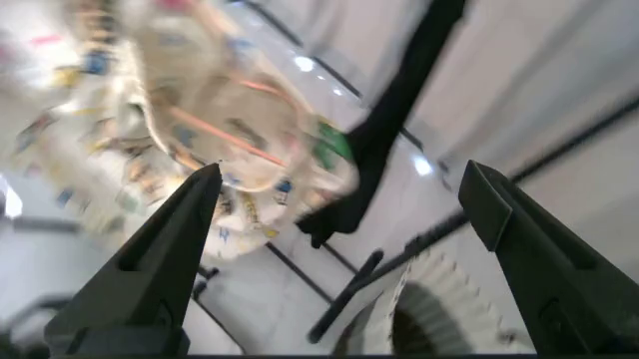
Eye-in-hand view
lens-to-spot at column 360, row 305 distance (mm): 1106
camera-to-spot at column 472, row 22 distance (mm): 1117
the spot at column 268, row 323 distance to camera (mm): 1024
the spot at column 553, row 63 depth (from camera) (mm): 1002
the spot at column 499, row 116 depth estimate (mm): 1219
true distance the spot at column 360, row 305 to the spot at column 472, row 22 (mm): 1061
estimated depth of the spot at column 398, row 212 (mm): 1332
